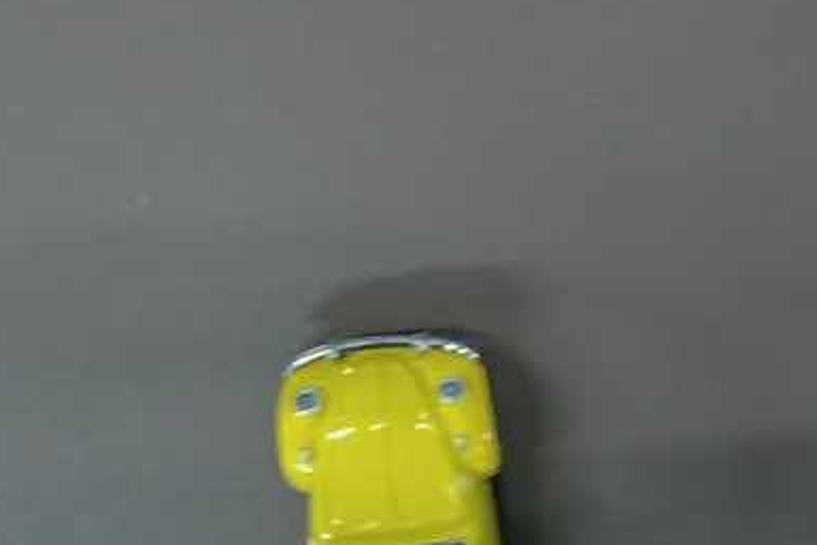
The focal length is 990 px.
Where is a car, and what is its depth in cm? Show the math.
Location: (388, 441)
Edges: (308, 500), (490, 479)
Span in pixels = √((490 − 308)² + (500 − 479)²) = 183 px
Physical span ≈ 4.0 cm
Distance = focal length × physical span ÷ span in pixels = 990 × 4.0 ÷ 183 = 21.6 cm
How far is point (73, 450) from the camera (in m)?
0.238
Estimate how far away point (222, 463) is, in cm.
24.0
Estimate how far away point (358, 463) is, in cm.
21.2
